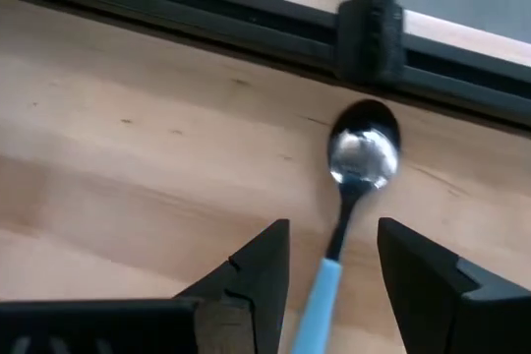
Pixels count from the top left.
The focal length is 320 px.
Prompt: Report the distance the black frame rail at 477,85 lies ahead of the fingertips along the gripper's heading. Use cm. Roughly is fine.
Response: 3 cm

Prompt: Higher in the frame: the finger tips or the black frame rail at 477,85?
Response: the black frame rail at 477,85

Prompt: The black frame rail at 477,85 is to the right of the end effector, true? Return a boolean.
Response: true

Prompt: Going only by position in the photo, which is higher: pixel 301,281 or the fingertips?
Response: the fingertips

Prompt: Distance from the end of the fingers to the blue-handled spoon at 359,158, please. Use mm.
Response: 34 mm

